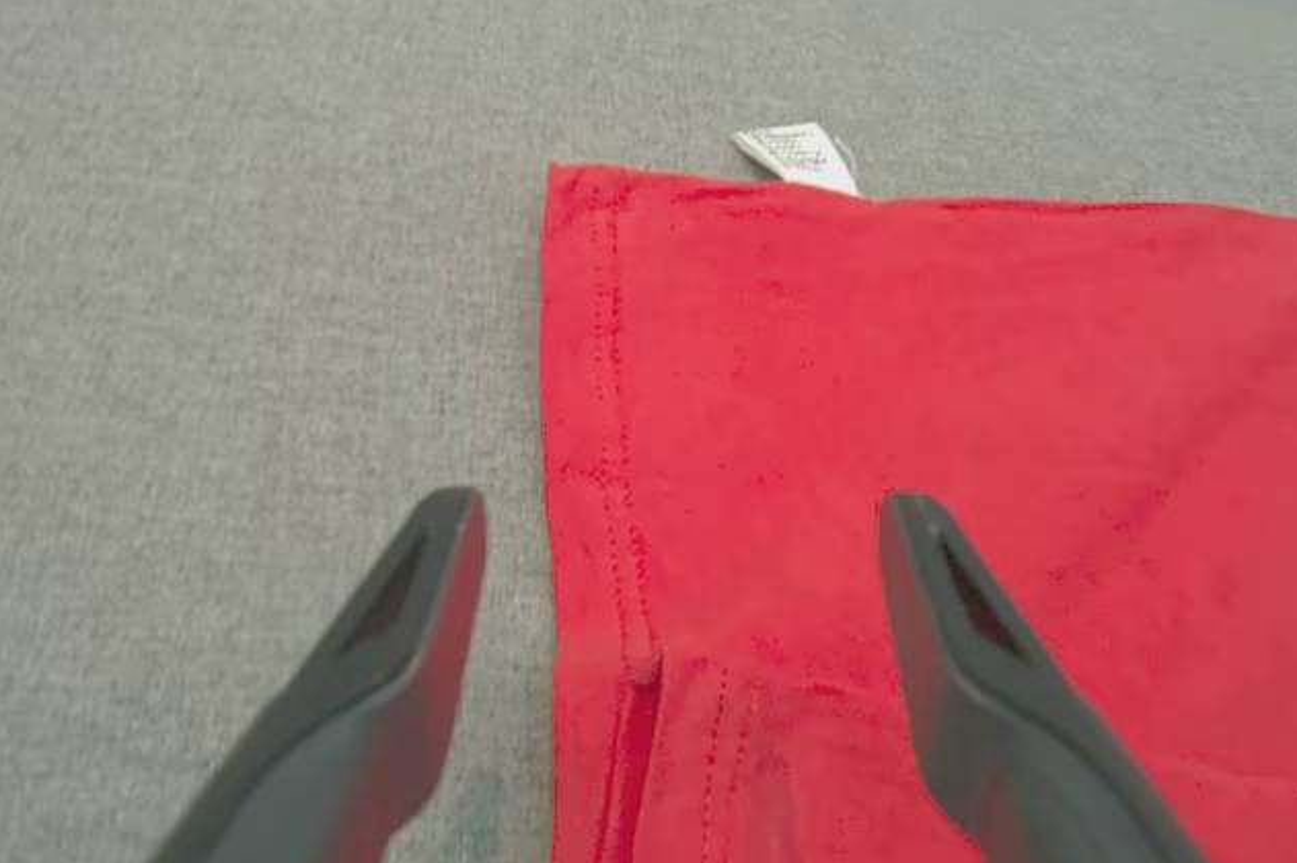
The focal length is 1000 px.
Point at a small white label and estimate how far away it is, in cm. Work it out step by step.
Position in the image: (792, 151)
Edge pixels: (732, 137), (847, 162)
Size in the image = √((847 - 732)² + (162 - 137)²) = 118 px
Real size ≈ 3.1 cm
Distance from the camera = focal length × real size / size in the image = 1000 × 3.1 / 118 = 26.3 cm
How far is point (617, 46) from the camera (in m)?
0.279
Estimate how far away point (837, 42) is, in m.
0.302
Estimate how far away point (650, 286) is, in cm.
23.0
